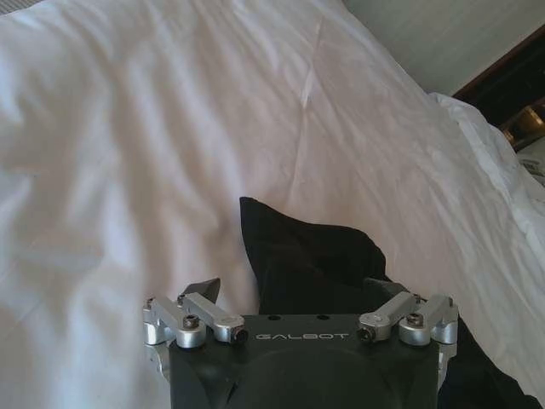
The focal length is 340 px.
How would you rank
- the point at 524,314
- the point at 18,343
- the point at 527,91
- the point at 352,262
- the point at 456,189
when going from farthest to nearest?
the point at 527,91
the point at 456,189
the point at 524,314
the point at 352,262
the point at 18,343

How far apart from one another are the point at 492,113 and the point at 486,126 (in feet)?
6.566

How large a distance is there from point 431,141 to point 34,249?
0.896 m

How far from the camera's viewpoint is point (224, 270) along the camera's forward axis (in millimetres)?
250

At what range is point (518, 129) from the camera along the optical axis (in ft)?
7.082

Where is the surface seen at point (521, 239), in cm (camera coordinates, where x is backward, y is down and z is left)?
(-87.5, 7.9, -64.7)

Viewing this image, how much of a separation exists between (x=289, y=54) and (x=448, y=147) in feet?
1.892

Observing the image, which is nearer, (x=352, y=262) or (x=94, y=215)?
(x=94, y=215)

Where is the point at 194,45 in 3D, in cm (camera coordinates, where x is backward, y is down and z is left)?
(-41.1, -20.2, 9.9)

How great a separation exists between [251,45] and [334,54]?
0.272 meters

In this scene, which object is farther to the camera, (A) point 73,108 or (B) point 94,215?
(A) point 73,108

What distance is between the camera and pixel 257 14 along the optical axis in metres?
0.611

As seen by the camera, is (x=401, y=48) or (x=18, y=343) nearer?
(x=18, y=343)

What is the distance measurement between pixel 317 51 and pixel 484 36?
312.3 cm

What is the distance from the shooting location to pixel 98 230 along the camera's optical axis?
21.0cm

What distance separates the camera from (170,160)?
288 millimetres

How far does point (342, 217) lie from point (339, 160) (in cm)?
10.5

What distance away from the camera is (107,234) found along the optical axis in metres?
0.212

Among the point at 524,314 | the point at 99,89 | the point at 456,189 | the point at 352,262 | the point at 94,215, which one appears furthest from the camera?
the point at 456,189

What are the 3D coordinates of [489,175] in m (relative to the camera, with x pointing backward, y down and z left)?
(-1.162, -0.118, -0.747)

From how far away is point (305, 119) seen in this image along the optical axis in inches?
18.28

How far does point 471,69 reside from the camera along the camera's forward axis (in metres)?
3.133

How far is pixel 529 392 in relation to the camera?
0.509 meters
